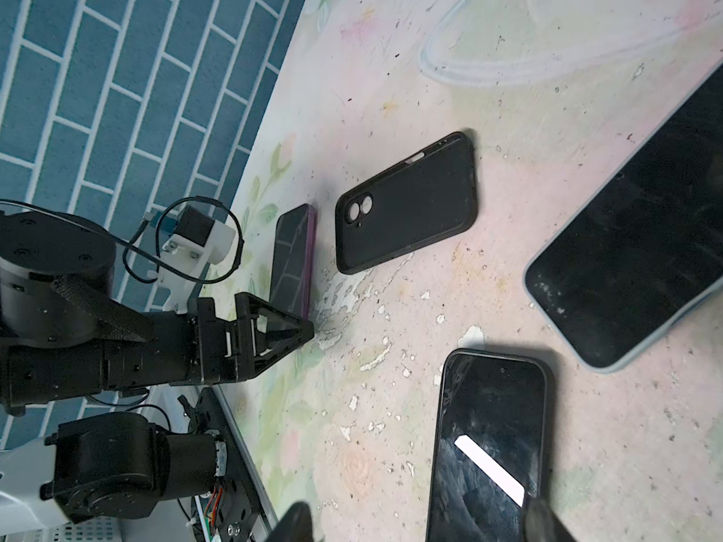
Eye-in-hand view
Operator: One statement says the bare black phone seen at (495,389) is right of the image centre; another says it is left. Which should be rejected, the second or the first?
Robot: the second
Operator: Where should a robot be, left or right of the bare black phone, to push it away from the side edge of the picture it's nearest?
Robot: right
